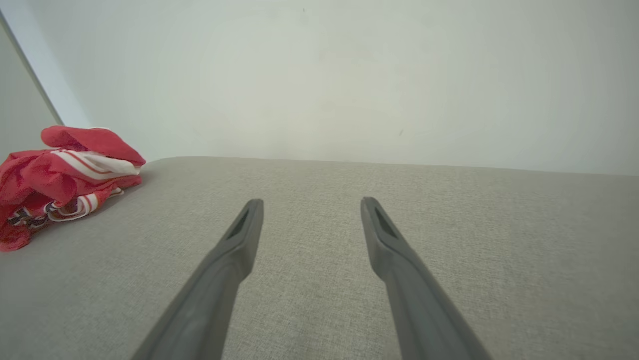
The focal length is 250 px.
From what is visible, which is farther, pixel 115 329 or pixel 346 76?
pixel 346 76

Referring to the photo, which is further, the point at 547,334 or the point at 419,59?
the point at 419,59

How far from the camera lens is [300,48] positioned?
0.505 metres

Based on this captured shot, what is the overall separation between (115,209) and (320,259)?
1.119 feet

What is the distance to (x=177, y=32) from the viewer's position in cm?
58.6

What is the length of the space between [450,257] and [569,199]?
169 millimetres

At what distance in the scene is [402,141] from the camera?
20.59 inches

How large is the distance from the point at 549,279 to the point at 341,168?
0.280 m

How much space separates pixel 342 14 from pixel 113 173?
48.3 centimetres

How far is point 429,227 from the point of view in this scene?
23.4 centimetres

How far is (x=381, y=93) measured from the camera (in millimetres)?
493

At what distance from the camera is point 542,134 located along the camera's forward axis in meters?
0.425

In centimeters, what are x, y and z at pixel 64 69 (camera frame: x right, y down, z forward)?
(-92.1, -46.5, 81.1)

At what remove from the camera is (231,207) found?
310 millimetres

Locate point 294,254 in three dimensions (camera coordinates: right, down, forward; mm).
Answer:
(-26, 51, 227)

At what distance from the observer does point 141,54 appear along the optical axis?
25.92 inches

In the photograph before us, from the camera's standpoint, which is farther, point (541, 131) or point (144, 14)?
point (144, 14)
